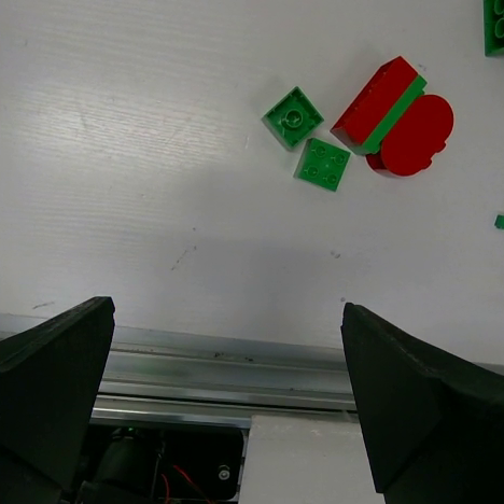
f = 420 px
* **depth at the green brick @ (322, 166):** 32 cm
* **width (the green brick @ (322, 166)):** 3 cm
